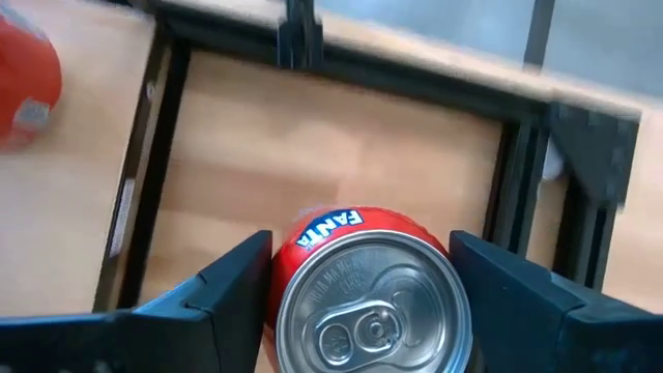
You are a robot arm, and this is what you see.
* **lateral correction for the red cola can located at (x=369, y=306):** Left by 2 millimetres.
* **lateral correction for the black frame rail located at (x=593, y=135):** Right by 151 millimetres.
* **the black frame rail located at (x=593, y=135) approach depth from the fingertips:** 114 millimetres.
